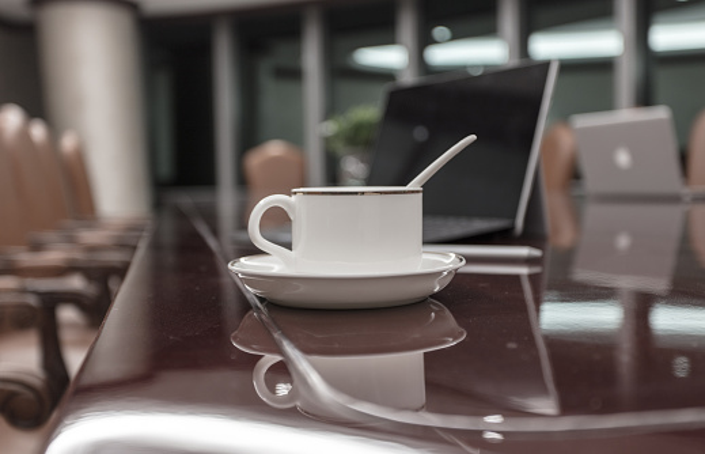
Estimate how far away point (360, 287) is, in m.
0.38
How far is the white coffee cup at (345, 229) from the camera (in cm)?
43.0
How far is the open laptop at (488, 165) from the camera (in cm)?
97.1
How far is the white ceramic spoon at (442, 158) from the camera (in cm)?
46.8
